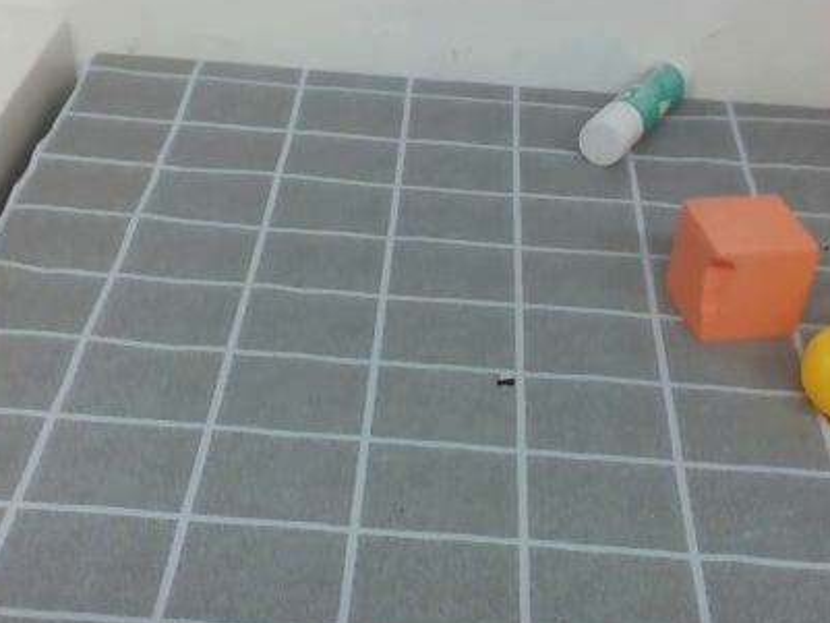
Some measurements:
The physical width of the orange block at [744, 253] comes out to 5.2 cm.
